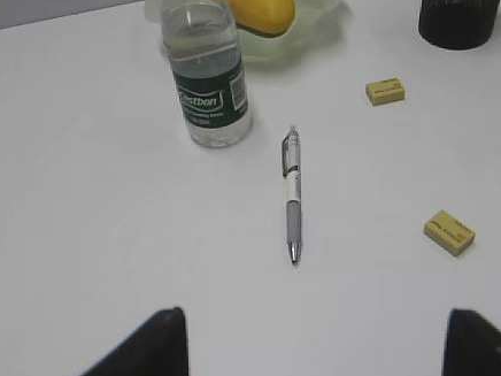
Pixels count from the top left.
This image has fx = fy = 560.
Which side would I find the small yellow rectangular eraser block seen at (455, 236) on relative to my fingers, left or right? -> Right
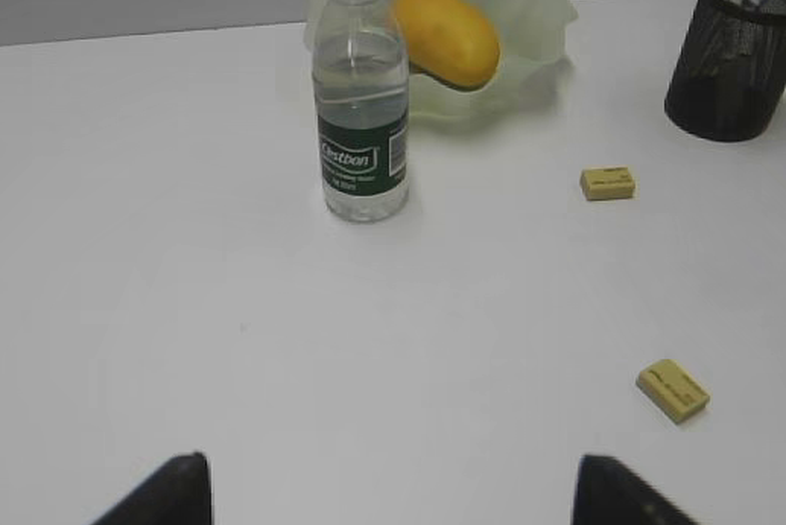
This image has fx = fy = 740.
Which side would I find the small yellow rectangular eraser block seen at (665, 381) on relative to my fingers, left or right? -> Right
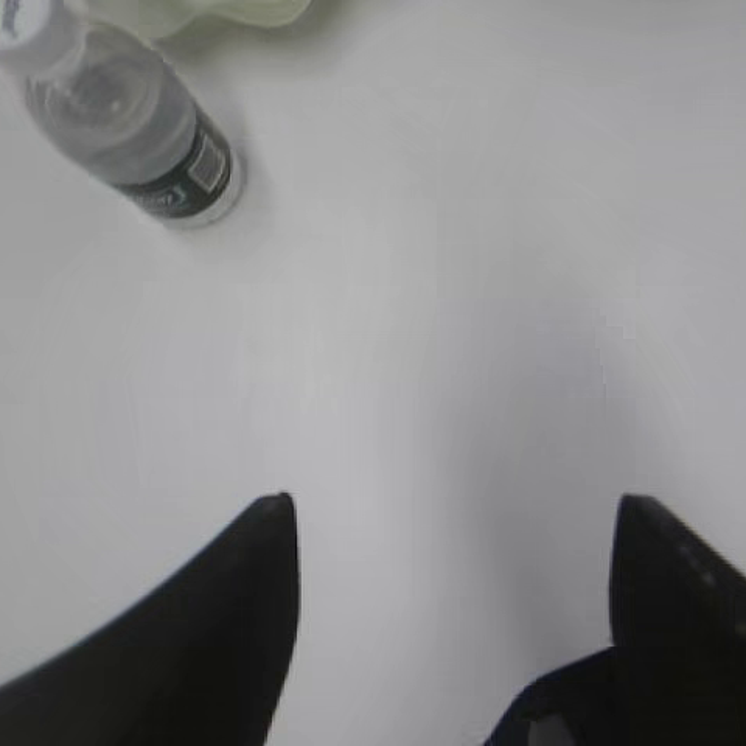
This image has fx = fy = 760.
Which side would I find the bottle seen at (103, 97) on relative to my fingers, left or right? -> Left
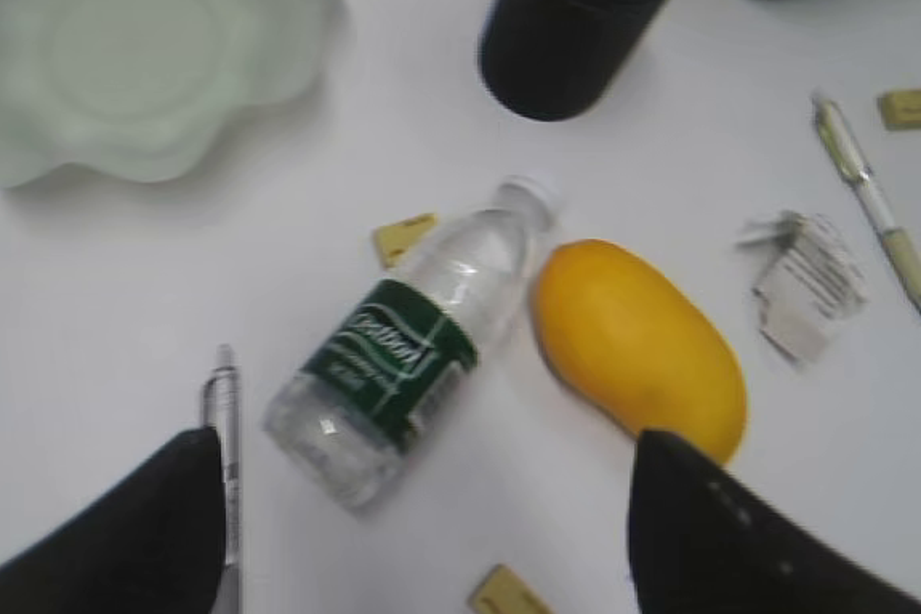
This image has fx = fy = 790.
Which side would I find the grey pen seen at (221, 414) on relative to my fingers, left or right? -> Left
